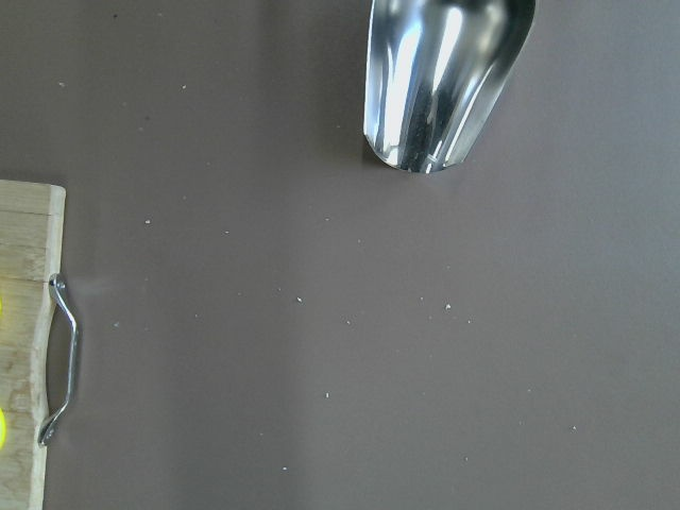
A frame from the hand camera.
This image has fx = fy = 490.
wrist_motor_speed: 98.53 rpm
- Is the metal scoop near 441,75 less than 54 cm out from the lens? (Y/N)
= Y
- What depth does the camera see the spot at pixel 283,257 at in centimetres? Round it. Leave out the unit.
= 34
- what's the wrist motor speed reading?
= The wrist motor speed is 98.53 rpm.
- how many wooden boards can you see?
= just one
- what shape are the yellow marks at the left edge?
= rounded, cut off by the frame
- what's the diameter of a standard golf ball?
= about 43 mm
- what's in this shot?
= A shiny curved metal piece at the top and part of a wooden board with a metal handle on the left, on a dark brownish-grey surface scattered with small crumbs.
